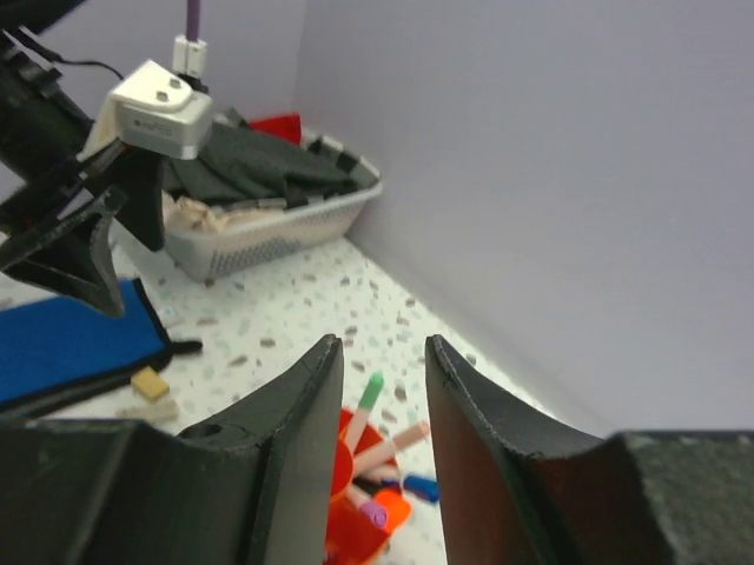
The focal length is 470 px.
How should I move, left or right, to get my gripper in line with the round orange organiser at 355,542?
left
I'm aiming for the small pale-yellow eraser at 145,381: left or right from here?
left
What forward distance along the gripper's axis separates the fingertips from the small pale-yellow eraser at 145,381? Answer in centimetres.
14.7 cm
